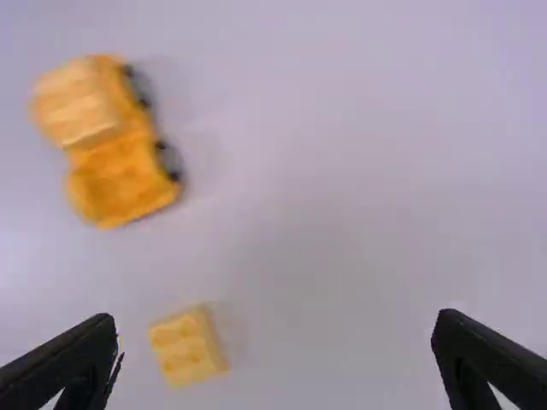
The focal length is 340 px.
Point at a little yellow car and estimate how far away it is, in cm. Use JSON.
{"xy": [90, 104], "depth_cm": 17.6}
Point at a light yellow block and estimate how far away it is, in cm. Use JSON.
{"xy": [183, 341], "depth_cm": 19.9}
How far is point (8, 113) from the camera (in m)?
0.216
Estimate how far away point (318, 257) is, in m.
0.213
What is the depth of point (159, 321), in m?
0.219
